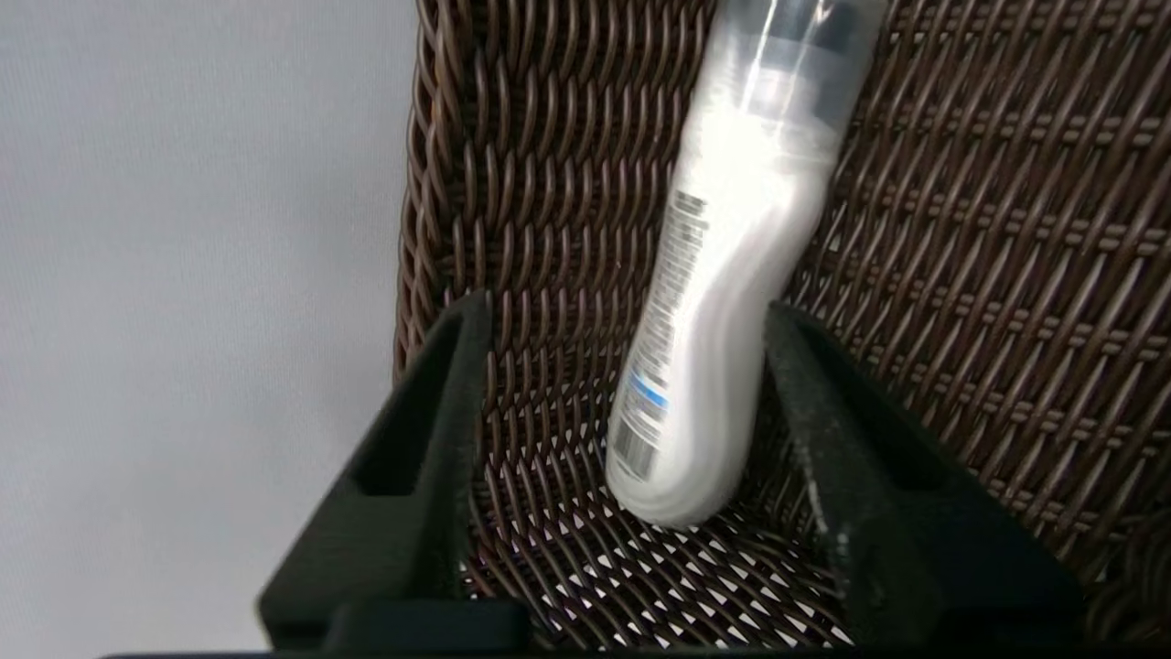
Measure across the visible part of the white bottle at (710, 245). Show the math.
Real size ≈ 3.6 cm
Edges: (661, 231), (793, 269)
Apparent size = sqrt((793 - 661)^2 + (269 - 231)^2) = 137 px
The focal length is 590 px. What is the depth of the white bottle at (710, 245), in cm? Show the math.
Distance = focal length * real size / apparent size = 590 * 3.6 / 137 = 15.5 cm
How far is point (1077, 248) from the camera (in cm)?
12.7
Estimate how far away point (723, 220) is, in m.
0.147
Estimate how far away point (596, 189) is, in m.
0.172
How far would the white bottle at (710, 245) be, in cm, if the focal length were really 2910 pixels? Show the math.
Distance = focal length * real size / apparent size = 2910 * 3.6 / 137 = 76.5 cm
